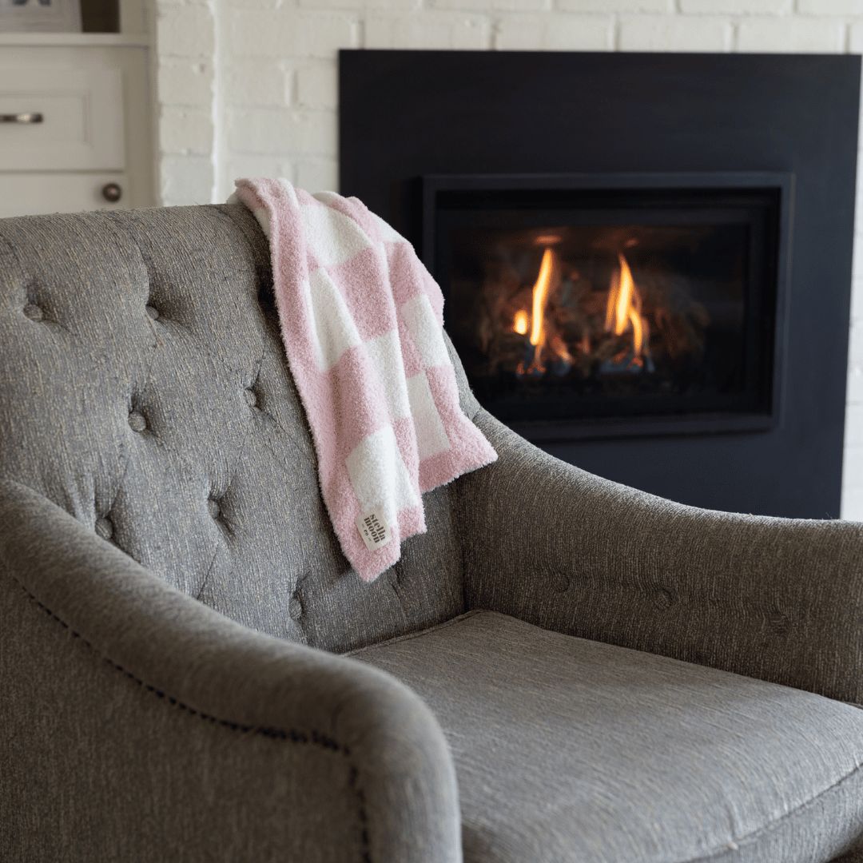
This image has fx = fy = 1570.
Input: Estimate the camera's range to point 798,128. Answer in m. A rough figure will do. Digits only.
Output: 3.1
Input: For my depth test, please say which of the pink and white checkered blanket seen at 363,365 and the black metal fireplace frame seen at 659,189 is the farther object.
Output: black metal fireplace frame
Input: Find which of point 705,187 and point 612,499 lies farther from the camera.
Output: point 705,187
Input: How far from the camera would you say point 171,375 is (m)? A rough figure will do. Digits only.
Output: 2.0
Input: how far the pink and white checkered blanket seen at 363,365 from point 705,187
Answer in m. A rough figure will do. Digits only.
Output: 1.2
